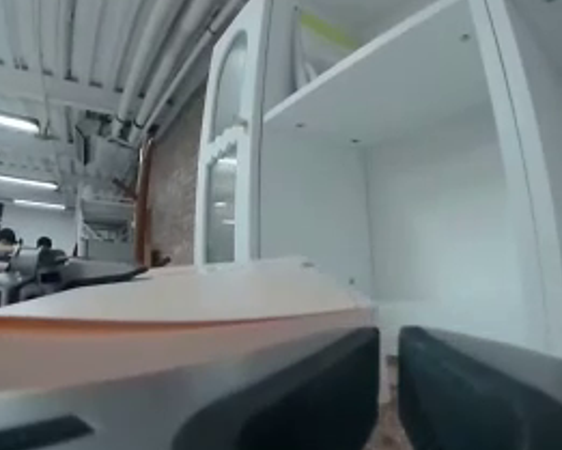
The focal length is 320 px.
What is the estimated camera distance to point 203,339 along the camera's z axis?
0.154m

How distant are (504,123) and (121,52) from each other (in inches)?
118.97

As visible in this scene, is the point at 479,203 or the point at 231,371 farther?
the point at 479,203

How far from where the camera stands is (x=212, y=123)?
29.18 inches

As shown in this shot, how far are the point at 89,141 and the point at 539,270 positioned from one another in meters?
4.301

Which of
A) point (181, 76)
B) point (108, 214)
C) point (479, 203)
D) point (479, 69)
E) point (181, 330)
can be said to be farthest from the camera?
point (108, 214)

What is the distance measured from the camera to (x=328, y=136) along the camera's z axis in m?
0.581

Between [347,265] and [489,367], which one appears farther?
[347,265]

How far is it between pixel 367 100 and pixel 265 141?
185 mm

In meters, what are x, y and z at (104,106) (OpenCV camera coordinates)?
(-1.809, -1.094, 3.107)

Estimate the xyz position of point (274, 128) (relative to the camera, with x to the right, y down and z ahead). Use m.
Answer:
(-0.015, -0.163, 0.544)

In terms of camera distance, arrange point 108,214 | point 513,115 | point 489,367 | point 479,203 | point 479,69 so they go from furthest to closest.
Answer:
point 108,214, point 479,203, point 479,69, point 513,115, point 489,367

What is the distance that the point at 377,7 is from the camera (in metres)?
0.585

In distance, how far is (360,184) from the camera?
2.069ft

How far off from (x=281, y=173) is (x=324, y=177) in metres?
0.088

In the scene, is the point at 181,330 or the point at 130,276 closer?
the point at 181,330

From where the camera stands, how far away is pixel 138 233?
0.968 metres

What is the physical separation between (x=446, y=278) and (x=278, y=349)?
1.533ft

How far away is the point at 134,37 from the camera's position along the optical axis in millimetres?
2256

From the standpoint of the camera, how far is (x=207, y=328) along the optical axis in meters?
0.155

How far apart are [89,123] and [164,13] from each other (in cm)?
253.8

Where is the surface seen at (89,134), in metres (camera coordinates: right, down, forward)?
(-2.169, -0.912, 3.500)

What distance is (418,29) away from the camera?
0.884 feet
